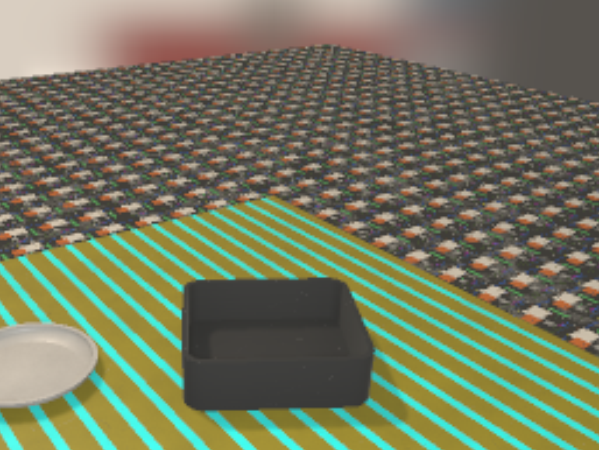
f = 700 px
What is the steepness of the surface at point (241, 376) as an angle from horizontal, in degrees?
Around 90 deg
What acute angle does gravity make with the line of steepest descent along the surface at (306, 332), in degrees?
Around 90 deg
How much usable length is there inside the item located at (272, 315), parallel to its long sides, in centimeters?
Around 16.3 centimetres
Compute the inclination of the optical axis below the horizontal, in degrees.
Around 23 deg
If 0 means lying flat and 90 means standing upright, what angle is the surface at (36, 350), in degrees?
Around 2 deg
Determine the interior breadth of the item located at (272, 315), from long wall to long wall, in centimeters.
Around 14.5 centimetres
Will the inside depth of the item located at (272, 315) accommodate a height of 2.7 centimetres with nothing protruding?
Yes
